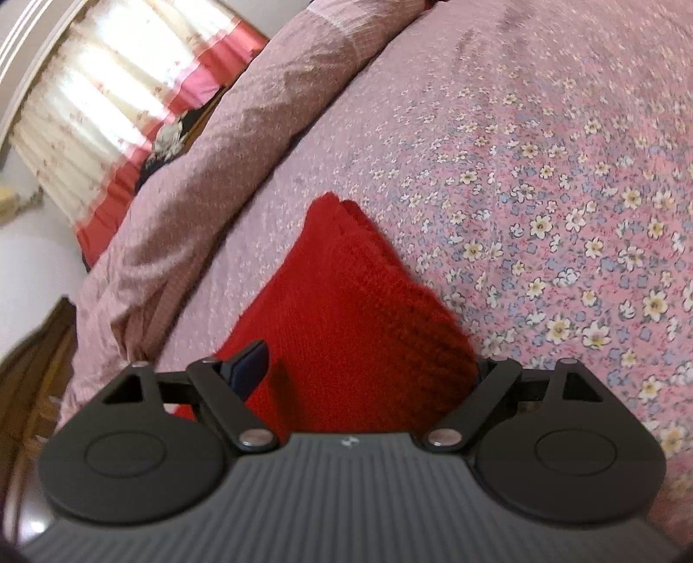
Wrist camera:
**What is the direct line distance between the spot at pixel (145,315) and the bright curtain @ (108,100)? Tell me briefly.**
It's about 244.7 cm.

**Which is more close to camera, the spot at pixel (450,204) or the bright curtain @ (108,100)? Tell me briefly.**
The spot at pixel (450,204), I think.

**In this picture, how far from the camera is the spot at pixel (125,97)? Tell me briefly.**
The camera is 182.2 cm from the spot at pixel (125,97).

